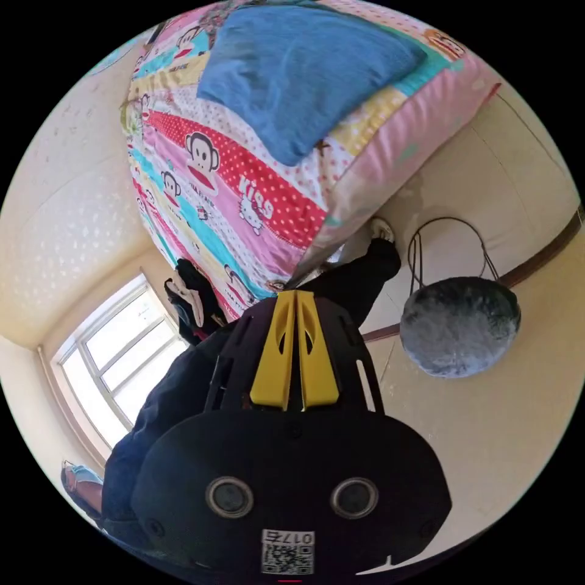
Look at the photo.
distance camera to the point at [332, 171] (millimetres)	175
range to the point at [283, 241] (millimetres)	297
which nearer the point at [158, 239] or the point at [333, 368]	point at [333, 368]
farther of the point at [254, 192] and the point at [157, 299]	point at [157, 299]
